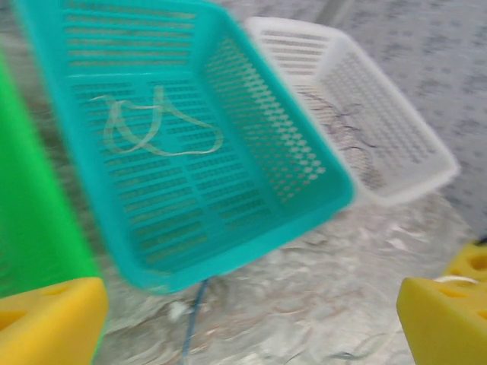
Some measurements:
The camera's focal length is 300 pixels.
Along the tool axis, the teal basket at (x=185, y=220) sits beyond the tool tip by 220 millimeters.
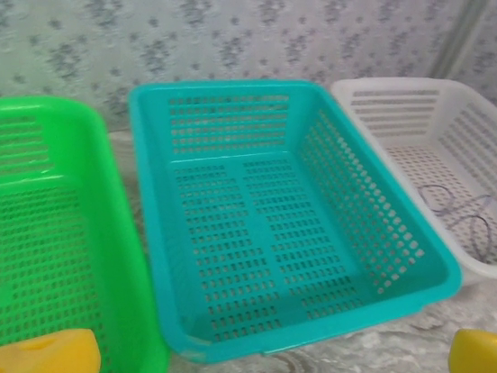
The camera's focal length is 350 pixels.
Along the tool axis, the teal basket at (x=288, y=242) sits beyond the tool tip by 309 millimeters.
